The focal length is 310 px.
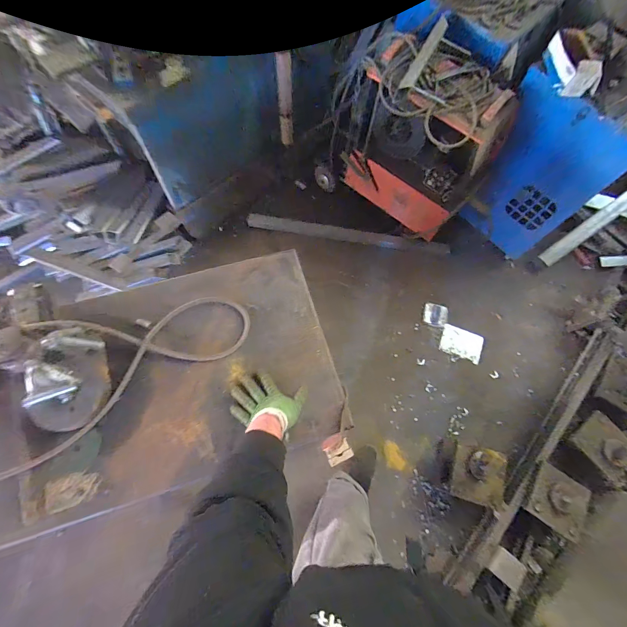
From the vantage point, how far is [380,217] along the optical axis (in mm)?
1668

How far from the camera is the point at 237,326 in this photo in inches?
30.21

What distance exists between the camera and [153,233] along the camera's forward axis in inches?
56.01

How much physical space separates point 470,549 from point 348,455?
0.820 meters

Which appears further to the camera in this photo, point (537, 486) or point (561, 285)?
point (561, 285)

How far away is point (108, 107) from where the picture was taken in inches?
41.38

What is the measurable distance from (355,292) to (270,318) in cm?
77.1

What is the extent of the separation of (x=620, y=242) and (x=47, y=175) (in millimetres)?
2696

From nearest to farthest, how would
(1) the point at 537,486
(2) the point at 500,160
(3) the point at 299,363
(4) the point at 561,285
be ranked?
(3) the point at 299,363
(1) the point at 537,486
(2) the point at 500,160
(4) the point at 561,285

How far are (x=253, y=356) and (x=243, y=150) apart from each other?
1141 millimetres

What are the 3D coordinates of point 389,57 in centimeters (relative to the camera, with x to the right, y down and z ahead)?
(26.8, -90.7, 111.5)

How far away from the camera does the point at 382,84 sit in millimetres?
1143

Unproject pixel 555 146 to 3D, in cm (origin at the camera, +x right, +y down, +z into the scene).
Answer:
(88.2, -60.9, 115.0)

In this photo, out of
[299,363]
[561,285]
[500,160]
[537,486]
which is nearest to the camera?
[299,363]

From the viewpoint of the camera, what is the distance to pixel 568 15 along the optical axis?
138.4cm

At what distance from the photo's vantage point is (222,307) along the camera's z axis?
78.0 centimetres

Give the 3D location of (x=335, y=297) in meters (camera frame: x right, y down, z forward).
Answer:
(0.103, -0.075, 1.498)

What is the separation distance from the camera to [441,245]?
1.632 m

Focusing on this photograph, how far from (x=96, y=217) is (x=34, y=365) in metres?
1.005

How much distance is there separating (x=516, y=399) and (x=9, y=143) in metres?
2.470

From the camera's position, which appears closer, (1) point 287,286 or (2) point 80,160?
(1) point 287,286

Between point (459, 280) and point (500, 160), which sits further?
point (459, 280)

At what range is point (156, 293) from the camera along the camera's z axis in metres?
0.759
